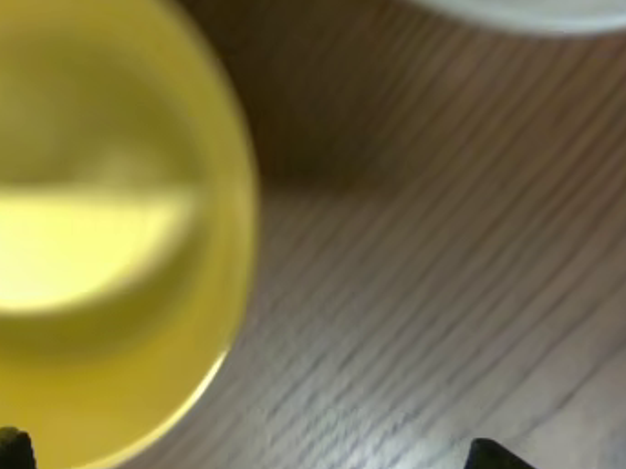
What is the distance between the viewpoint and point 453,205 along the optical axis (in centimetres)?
16.7

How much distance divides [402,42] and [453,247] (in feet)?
0.184

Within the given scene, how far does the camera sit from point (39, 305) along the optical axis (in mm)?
162

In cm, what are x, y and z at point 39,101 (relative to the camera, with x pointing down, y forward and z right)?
(-3.6, 15.3, -7.4)

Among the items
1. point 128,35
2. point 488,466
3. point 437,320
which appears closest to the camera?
point 488,466

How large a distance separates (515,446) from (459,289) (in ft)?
0.169

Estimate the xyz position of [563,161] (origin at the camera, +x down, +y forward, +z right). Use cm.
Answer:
(-1.9, 16.7, 6.6)

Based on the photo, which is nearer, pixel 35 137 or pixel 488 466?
pixel 488 466

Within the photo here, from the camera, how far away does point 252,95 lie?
0.519 feet

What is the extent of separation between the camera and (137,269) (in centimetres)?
16.2

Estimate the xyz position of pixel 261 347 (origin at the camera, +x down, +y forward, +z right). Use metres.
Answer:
(0.033, 0.169, -0.015)

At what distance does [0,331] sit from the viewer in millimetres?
160

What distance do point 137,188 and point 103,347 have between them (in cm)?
4.6

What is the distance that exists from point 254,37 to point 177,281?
0.068m

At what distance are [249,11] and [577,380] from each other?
0.137 metres

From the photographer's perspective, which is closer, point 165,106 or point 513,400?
point 165,106

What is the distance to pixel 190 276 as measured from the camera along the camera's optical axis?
16.0 centimetres

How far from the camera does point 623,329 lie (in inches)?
6.92

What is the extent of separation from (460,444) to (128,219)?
4.60 inches

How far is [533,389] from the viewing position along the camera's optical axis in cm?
17.7

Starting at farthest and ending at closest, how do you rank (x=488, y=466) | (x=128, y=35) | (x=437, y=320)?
(x=437, y=320) > (x=128, y=35) > (x=488, y=466)

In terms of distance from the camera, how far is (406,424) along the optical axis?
0.577 feet
